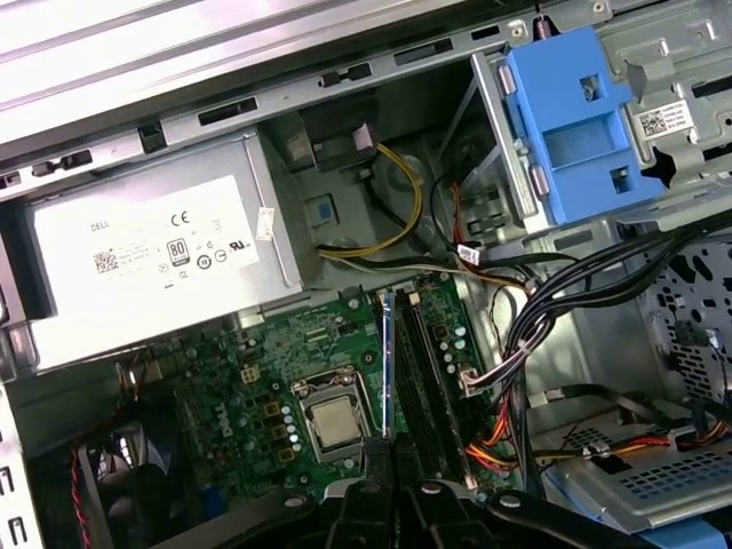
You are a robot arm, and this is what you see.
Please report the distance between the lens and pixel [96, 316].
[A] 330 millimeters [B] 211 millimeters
B
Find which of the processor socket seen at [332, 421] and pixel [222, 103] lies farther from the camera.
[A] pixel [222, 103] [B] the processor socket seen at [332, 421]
B
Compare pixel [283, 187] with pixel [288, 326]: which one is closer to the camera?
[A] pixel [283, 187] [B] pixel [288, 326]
A
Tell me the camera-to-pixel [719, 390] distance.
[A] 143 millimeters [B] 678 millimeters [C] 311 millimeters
C
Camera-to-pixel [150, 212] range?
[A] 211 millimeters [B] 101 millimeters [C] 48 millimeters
A
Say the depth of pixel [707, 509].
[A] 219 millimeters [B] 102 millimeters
A
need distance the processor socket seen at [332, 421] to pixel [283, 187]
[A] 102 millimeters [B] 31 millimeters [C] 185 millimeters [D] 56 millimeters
C
